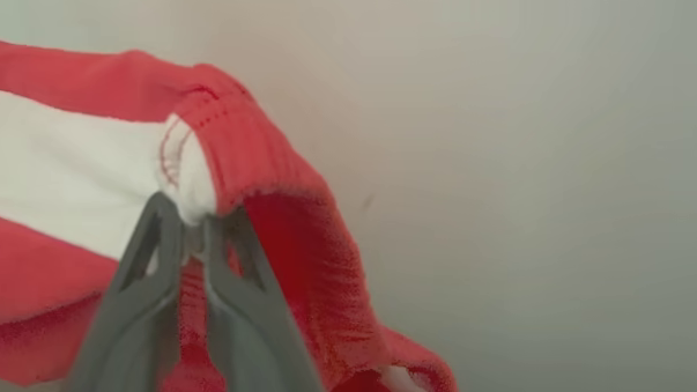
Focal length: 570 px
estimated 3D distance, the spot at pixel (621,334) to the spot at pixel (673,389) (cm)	4.3
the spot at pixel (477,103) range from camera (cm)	33.7
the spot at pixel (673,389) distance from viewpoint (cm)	37.4
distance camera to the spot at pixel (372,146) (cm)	37.7
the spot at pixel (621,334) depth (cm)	37.0
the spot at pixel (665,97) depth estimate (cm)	29.9
